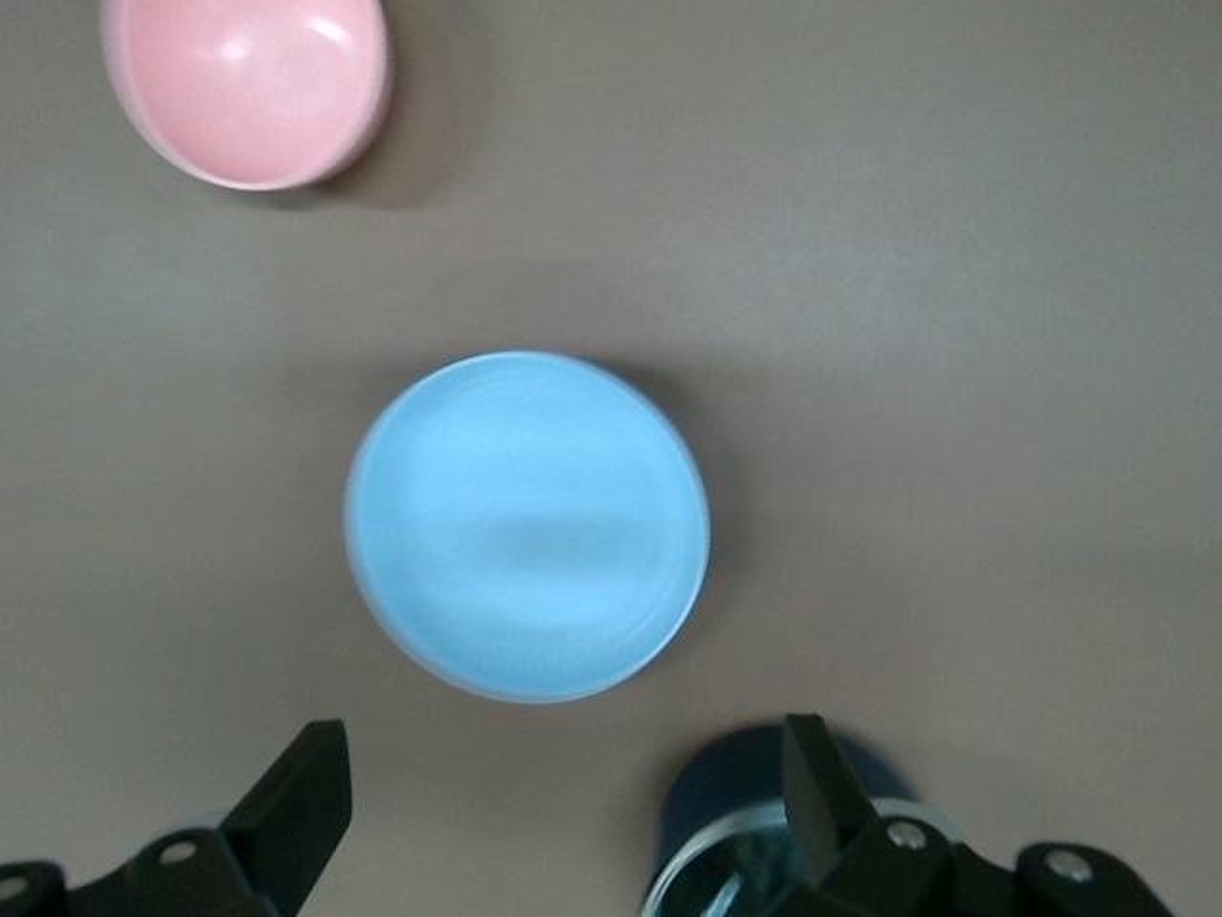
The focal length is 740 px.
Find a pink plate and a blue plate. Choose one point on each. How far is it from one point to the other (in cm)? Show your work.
Pink plate: pixel (256, 94), depth ≈ 39.8 cm
Blue plate: pixel (527, 511), depth ≈ 42.8 cm
Offset across the image ≈ 27.0 cm
Depth offset = 42.8 - 39.8 = 3.0 cm
Straight-line distance = sqrt(offset across the image^2 + depth offset^2) = sqrt(27.0^2 + 3.0^2) = 27.2 cm
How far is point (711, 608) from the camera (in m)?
0.43
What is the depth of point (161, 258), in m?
0.44
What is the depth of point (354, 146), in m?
0.38
